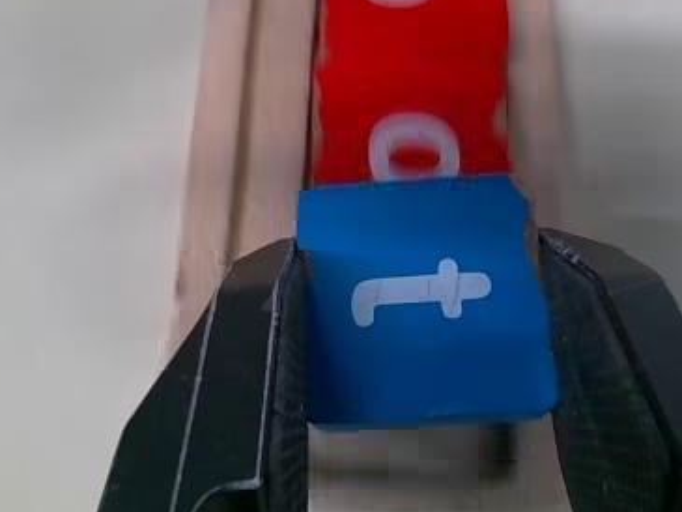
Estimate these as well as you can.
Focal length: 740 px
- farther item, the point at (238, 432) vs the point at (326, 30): point at (326, 30)
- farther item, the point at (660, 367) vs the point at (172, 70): point at (172, 70)
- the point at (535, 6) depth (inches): 5
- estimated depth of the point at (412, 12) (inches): 5
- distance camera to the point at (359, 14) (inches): 5
